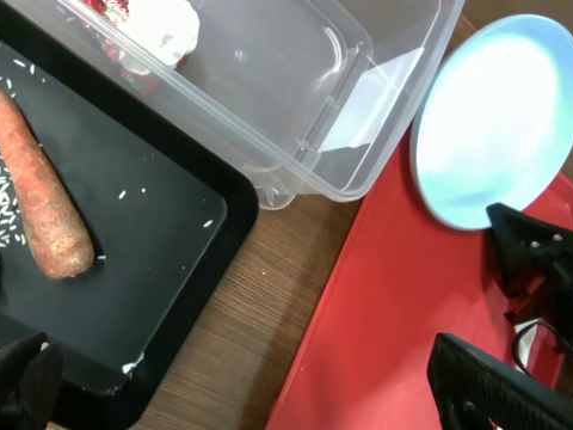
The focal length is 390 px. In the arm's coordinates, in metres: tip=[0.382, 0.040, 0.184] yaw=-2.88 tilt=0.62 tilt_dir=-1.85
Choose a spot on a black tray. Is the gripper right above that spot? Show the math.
Black tray: pixel (119, 312)
Going straight down, the gripper lands at: (148, 278)
Gap right in the image ≈ -0.019 m
Gap up in the image ≈ -0.023 m
Image right, in the arm's axes = (cos(yaw), sin(yaw)) = (cos(-2.88), sin(-2.88)) = (-0.966, -0.259)
Image up, in the arm's axes = (-sin(yaw), cos(yaw)) = (0.259, -0.966)
Move = gap right · image right + gap up · image up = -0.019 · (-0.966, -0.259) + (-0.023) · (0.259, -0.966) = (0.012, 0.027) m
Target = tip + move = (0.382, 0.040) + (0.012, 0.027) = (0.394, 0.067) m
Distance to move = √(0.012² + 0.027²) = 0.030 m
Lined up (within 0.02 m)? 0.030 ≥ 0.02, so no
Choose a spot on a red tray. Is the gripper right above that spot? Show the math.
Red tray: pixel (412, 288)
Going straight down, the gripper lands at: (148, 278)
Gap right in the image ≈ 0.242 m
Gap up in the image ≈ -0.015 m
Image right, in the arm's axes = (cos(yaw), sin(yaw)) = (cos(-2.88), sin(-2.88)) = (-0.966, -0.259)
Image up, in the arm's axes = (-sin(yaw), cos(yaw)) = (0.259, -0.966)
Move = gap right · image right + gap up · image up = 0.242 · (-0.966, -0.259) + (-0.015) · (0.259, -0.966) = (-0.238, -0.048) m
Target = tip + move = (0.382, 0.040) + (-0.238, -0.048) = (0.144, -0.008) m
Distance to move = √((-0.238)² + (-0.048)²) = 0.243 m
Lined up (within 0.02 m)? 0.243 ≥ 0.02, so no
